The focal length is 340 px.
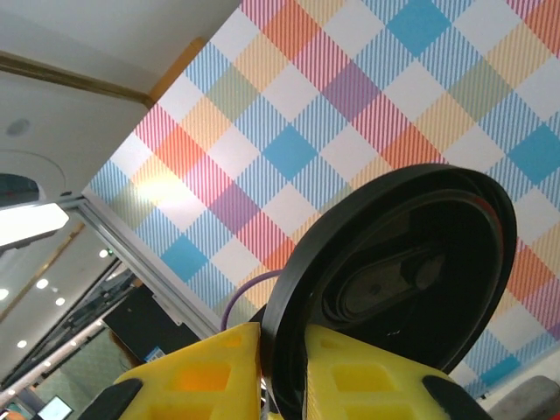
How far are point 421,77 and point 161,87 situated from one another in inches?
131.34

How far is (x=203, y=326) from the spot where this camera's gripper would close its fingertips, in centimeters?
79.6

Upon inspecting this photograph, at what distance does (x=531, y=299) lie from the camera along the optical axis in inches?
28.34

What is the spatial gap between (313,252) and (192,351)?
0.034 metres

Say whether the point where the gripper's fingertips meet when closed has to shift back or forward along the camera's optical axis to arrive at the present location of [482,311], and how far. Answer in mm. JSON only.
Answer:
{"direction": "forward", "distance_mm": 27}

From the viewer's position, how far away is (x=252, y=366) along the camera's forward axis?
70 mm

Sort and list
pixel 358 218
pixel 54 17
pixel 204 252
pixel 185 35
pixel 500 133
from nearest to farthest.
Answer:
pixel 358 218 → pixel 500 133 → pixel 204 252 → pixel 54 17 → pixel 185 35

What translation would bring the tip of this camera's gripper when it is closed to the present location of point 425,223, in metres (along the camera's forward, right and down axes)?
(0.019, 0.047, -0.031)

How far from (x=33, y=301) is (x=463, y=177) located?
563.2cm

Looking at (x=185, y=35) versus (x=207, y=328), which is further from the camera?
(x=185, y=35)

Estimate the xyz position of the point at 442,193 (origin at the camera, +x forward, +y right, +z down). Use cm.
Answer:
(8.8, 4.3, -0.4)

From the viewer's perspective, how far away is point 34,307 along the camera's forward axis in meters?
4.520

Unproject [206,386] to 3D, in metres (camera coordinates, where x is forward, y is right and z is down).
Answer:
(0.072, -0.015, 0.037)

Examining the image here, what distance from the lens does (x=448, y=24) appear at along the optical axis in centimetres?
65.2

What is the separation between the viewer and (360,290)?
0.365 ft

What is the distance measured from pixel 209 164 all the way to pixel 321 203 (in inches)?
10.36

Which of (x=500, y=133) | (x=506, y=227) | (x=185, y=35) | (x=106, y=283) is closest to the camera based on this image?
(x=506, y=227)

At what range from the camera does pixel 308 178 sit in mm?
741

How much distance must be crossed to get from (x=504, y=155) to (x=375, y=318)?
712 mm

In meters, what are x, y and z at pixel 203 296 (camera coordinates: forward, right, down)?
(0.825, -0.174, 0.204)

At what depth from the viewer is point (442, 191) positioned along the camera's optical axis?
0.288ft

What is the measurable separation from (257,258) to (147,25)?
251.7cm

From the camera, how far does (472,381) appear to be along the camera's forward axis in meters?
0.769

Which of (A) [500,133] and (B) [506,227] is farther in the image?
(A) [500,133]

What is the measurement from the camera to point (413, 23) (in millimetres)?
660

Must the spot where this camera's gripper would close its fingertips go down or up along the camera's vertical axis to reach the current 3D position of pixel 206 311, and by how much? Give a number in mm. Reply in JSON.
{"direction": "down", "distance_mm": 209}

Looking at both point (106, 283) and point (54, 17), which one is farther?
point (106, 283)
